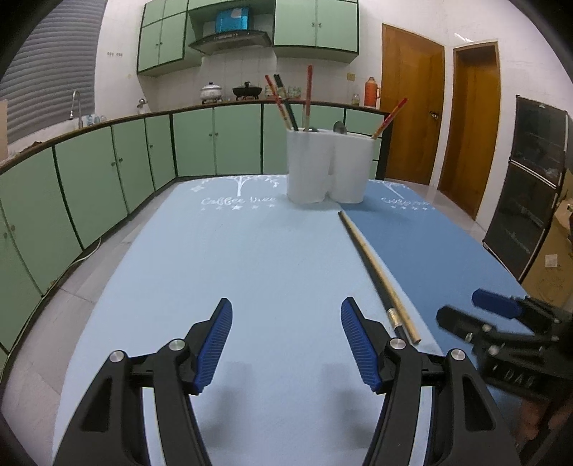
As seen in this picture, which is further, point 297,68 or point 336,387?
point 297,68

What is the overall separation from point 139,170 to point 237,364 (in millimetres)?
1839

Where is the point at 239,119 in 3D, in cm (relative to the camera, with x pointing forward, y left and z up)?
(172.5, 42.3, 112.8)

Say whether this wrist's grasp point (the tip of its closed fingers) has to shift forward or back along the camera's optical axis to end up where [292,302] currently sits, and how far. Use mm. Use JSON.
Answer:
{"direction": "forward", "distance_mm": 60}

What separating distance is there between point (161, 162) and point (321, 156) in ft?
6.43

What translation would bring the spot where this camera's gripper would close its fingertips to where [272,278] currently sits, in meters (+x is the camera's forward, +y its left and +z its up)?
(0.084, 0.014, 0.001)

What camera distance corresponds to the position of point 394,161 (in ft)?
7.66

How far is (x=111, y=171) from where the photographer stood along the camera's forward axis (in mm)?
1077

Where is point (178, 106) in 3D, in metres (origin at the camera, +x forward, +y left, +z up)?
(2.056, 1.325, 1.684)

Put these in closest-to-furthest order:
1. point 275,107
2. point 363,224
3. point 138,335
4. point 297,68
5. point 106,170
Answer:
point 138,335, point 363,224, point 106,170, point 275,107, point 297,68

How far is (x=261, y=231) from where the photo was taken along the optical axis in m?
0.29

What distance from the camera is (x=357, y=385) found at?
12.4cm

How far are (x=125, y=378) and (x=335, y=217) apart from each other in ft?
1.06

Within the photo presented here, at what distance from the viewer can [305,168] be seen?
0.34 meters

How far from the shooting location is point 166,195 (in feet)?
5.76

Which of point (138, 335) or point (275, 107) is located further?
point (275, 107)

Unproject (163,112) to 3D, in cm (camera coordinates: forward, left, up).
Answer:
(156.4, 116.1, 124.2)

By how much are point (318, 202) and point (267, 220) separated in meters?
0.11

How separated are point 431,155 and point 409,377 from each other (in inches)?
120.53

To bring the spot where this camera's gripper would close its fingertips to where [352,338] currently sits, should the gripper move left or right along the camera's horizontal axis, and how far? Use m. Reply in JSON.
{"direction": "right", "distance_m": 0.032}

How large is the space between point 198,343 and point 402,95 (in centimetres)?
285.9

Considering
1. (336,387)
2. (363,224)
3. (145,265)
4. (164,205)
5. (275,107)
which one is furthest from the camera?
(275,107)

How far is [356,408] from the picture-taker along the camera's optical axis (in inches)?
4.31

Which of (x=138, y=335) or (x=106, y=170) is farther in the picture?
(x=106, y=170)

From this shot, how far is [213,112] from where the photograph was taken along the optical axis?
168.8 centimetres

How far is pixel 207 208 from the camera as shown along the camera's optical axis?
343 mm

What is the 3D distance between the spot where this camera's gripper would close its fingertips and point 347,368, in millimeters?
71
